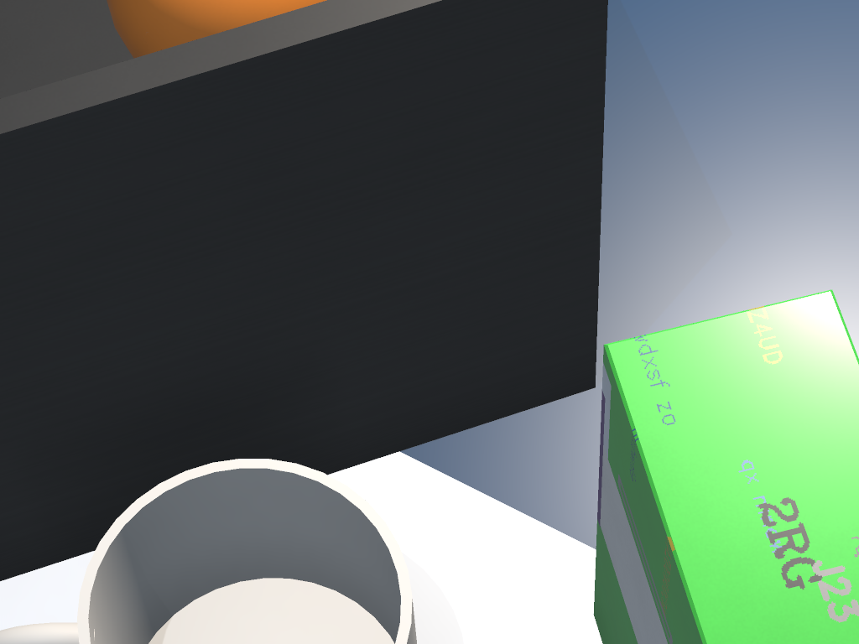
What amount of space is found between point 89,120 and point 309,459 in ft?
0.672

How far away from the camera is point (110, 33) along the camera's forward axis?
0.921 meters

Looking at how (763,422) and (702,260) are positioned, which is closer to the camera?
(763,422)

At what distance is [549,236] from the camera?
0.764m

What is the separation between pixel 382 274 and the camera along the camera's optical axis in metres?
0.751

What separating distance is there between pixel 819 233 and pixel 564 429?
4.23 inches

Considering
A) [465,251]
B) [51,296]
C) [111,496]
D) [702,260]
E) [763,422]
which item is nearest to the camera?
[763,422]

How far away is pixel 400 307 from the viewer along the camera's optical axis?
76.9 centimetres

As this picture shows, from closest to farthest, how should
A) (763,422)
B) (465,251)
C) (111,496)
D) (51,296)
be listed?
(763,422) → (51,296) → (465,251) → (111,496)

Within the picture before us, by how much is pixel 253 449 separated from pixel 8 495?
0.074 metres

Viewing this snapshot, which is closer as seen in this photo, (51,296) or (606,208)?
(51,296)

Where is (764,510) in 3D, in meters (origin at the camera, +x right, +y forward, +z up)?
(0.079, 0.647, -0.044)

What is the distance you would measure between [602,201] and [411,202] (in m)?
0.171

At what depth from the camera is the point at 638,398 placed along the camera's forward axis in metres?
0.663

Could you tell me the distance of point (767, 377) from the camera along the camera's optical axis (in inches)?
26.16

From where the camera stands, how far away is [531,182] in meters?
0.737

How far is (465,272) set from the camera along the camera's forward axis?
0.765m

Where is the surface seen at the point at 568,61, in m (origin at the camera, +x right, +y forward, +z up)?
(0.035, 0.694, 0.066)

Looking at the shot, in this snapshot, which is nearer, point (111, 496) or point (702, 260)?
point (111, 496)

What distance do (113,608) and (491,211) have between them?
0.153m

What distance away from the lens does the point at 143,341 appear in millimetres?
738

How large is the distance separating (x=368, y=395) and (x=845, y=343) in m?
0.182

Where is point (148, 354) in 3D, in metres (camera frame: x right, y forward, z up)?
(-0.076, 0.745, -0.009)
